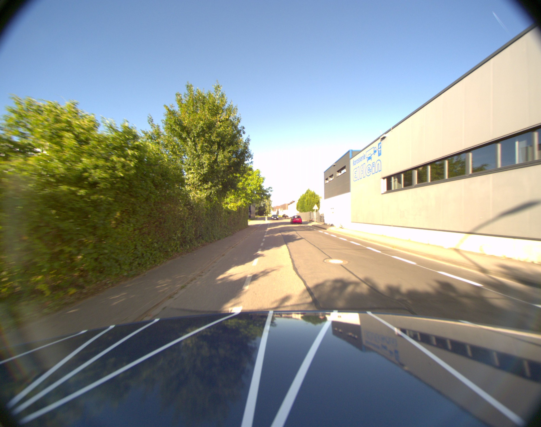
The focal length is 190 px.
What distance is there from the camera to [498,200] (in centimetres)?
666

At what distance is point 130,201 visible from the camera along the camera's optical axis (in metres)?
4.90

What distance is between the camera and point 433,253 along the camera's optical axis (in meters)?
8.68

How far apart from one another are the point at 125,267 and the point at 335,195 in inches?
923

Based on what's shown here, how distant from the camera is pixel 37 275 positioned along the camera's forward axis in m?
3.07

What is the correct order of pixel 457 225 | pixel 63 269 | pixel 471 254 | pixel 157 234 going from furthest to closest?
pixel 457 225
pixel 471 254
pixel 157 234
pixel 63 269

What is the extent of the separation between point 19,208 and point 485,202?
12.5m

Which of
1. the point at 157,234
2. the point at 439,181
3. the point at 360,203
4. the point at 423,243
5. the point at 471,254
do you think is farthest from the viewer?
the point at 439,181

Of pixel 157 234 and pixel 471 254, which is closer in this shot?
pixel 157 234

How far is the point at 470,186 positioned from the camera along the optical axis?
301 inches

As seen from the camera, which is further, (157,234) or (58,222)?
(157,234)

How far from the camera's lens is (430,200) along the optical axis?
31.6 feet

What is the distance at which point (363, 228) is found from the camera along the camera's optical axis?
16.9m

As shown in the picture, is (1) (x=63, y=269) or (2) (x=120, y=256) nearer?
(1) (x=63, y=269)

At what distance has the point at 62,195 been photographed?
12.0 ft

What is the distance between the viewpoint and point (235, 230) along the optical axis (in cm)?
1837

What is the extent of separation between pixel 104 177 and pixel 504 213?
11882mm

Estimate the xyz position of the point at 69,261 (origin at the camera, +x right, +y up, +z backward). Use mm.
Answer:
(-3769, -852, -3546)

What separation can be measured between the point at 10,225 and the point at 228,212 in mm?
14203

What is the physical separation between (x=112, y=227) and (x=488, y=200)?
12.1 metres

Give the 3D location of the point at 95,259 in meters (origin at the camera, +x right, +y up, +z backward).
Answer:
(-3.78, -0.93, -4.08)

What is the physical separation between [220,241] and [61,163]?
353 inches

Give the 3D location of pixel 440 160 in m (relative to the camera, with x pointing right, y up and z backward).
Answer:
(8.01, 2.64, -9.00)
